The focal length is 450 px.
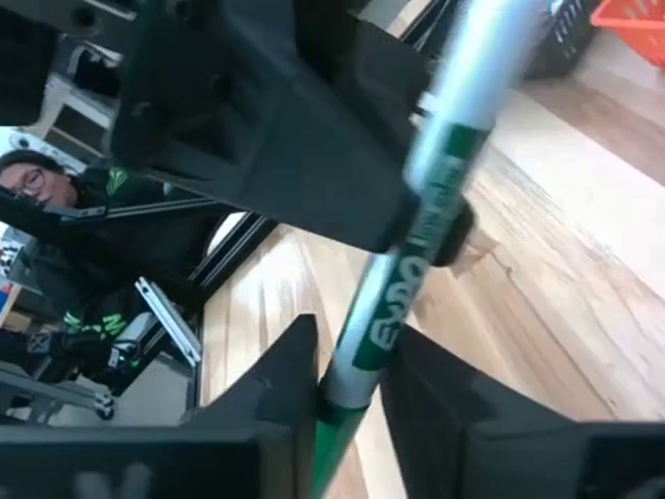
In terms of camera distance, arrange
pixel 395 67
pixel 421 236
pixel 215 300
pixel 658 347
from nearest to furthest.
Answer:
pixel 421 236 < pixel 395 67 < pixel 658 347 < pixel 215 300

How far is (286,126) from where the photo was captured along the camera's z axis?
8.5 cm

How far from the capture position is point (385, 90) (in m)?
0.12

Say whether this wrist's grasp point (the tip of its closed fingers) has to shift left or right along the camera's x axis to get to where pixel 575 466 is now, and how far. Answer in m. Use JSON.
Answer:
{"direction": "right", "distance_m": 0.018}

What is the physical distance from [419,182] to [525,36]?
0.084ft

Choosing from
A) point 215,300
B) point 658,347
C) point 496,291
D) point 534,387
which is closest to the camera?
point 658,347

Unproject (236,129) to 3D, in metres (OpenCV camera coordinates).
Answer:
(-0.022, -0.027, 0.099)

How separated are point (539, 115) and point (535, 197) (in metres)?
0.08

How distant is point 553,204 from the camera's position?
316 millimetres

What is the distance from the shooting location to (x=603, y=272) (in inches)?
10.61

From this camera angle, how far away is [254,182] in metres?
0.09

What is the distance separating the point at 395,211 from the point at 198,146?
0.179 ft

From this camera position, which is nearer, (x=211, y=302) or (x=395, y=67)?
(x=395, y=67)

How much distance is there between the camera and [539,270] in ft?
0.98

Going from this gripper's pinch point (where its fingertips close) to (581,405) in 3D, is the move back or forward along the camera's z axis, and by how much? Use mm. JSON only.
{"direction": "forward", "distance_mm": 134}

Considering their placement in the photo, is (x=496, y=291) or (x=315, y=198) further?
(x=496, y=291)

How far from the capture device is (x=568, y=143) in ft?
1.09

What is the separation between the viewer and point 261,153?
0.09 m

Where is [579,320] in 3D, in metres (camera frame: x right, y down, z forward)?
(0.141, 0.041, 0.266)

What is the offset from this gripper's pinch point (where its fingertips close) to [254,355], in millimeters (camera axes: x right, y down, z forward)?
(-95, 103, 404)

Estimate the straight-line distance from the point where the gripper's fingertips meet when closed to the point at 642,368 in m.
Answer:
0.20

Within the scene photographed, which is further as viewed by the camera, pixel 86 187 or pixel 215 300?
pixel 86 187

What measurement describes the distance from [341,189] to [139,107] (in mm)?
57

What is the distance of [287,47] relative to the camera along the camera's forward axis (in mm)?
91

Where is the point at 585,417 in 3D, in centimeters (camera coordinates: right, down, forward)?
(13.0, 8.7, 23.9)

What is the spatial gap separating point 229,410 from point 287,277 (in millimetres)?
482

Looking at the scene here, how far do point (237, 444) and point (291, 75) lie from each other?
2.73 inches
